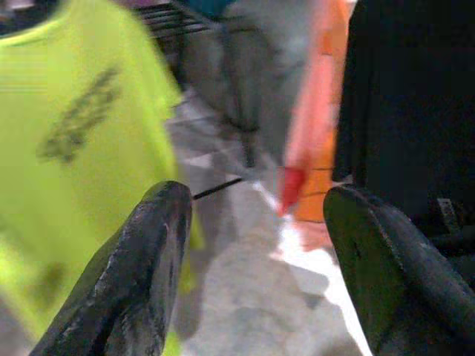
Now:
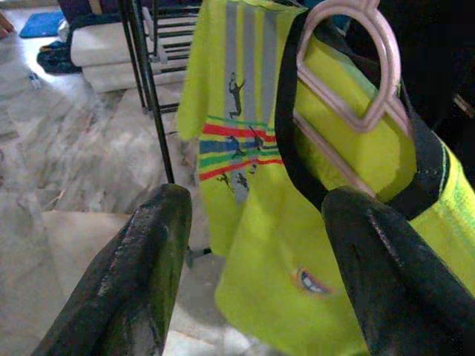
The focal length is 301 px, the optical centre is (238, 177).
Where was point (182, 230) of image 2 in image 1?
on the gripper
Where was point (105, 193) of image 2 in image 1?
out of view
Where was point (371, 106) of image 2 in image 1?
out of view
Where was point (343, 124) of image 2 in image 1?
out of view
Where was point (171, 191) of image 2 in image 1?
on the gripper
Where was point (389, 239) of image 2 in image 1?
on the gripper
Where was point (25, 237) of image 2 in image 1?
out of view
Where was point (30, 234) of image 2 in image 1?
out of view
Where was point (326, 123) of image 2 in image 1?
out of view
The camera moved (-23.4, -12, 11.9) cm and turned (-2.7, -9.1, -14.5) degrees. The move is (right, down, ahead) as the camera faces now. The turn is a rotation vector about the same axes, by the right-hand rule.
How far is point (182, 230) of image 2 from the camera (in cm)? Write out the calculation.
In image 1: it moves with the camera, so can't triangulate
Estimated depth ≈ 8.8 cm
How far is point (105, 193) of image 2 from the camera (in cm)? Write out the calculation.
In image 1: out of view, so can't triangulate
Estimated depth ≈ 98.2 cm
